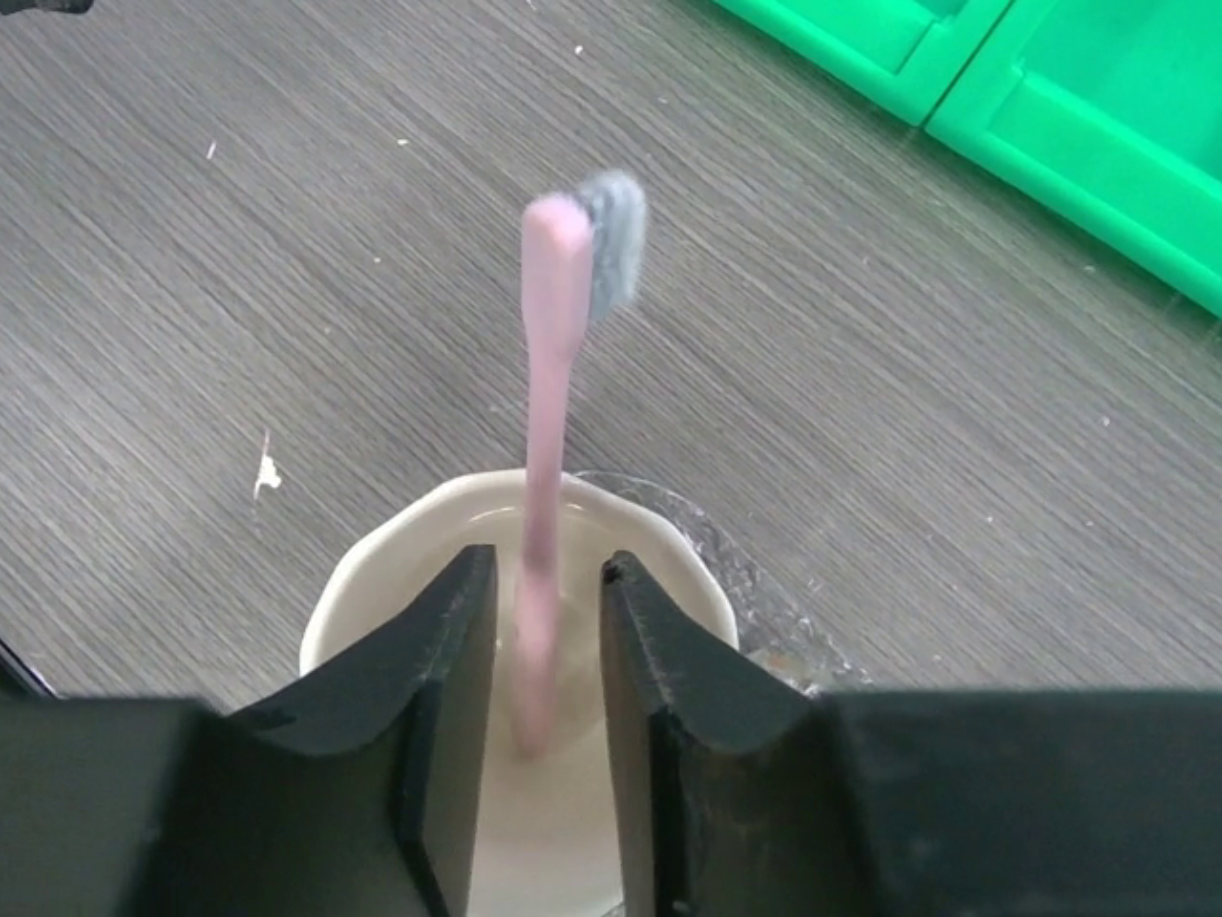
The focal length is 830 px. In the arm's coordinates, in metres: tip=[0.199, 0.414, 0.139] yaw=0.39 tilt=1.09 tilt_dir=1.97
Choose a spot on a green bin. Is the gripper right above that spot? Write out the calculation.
Green bin: at (1173, 115)
Going straight down, the gripper lands at: (543, 572)
Error right in the image ~ 0.221 m
Error up in the image ~ 0.171 m
Image right, in the arm's axes = (cos(yaw), sin(yaw)) = (cos(0.39), sin(0.39)) = (0.925, 0.380)
Image up, in the arm's axes = (-sin(yaw), cos(yaw)) = (-0.380, 0.925)
Move = error right * image right + error up * image up = 0.221 * (0.925, 0.380) + 0.171 * (-0.380, 0.925) = (0.139, 0.242) m
New position = tip + move = (0.199, 0.414) + (0.139, 0.242) = (0.338, 0.656) m
Distance to move = sqrt(0.139**2 + 0.242**2) = 0.279 m
Lined up (within 0.02 m)? 0.279 >= 0.02, so no
